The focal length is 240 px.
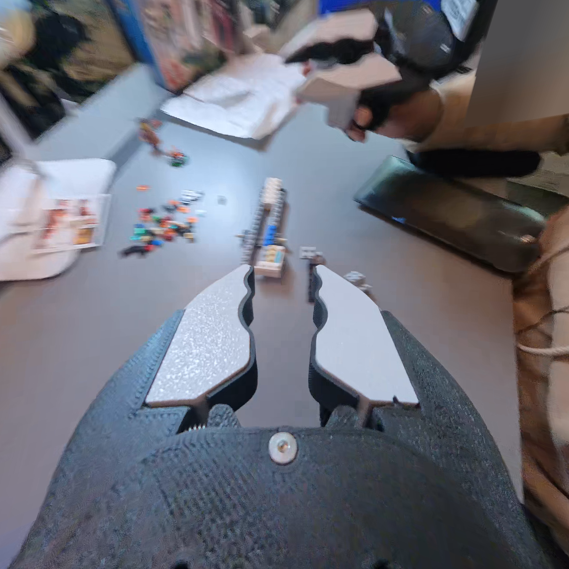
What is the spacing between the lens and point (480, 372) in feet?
0.747

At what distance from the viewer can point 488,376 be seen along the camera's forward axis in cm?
22.6

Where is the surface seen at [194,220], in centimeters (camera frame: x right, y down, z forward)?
(-12.4, -8.9, 33.0)

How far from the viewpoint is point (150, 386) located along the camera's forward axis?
65 millimetres

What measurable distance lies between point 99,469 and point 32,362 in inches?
12.01

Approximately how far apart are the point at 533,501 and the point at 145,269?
1.589 feet

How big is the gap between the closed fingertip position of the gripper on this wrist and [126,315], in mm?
223

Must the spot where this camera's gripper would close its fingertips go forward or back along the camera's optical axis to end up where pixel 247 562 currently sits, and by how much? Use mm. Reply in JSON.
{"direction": "back", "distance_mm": 108}

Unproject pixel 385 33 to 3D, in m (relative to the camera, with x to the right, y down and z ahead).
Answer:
(0.091, -0.227, 0.216)

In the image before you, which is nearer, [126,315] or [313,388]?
[313,388]

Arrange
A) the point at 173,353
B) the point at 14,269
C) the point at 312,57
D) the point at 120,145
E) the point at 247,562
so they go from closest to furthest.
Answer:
the point at 247,562 → the point at 173,353 → the point at 312,57 → the point at 14,269 → the point at 120,145

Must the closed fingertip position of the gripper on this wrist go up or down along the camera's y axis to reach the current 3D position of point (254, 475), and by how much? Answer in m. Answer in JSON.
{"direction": "down", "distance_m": 0.046}

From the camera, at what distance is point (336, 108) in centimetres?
22.4

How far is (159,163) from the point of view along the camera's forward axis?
38.9 cm

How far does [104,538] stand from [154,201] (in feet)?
1.267

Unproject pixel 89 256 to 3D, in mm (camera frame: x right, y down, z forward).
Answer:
(-253, -36, 309)

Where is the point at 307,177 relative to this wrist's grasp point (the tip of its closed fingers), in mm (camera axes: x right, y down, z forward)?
(35, -153, 217)

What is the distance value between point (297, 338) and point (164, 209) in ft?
0.864

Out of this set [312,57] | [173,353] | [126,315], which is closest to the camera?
[173,353]

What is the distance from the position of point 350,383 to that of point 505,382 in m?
0.252

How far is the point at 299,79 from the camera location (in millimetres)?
478

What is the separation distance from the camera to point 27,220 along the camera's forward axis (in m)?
0.326

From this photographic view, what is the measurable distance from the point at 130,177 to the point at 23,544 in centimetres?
41.9

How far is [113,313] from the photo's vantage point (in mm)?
272

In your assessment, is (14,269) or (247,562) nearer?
(247,562)

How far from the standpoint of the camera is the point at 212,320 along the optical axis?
88 mm

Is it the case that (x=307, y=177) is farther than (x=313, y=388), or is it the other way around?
(x=307, y=177)
